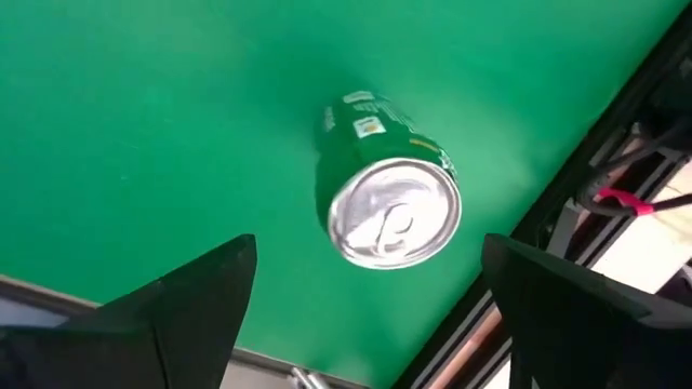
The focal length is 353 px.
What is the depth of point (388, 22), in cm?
22.9
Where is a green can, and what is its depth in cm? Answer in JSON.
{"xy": [386, 194], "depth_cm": 14.4}
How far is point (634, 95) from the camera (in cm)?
25.5
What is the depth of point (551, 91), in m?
0.257
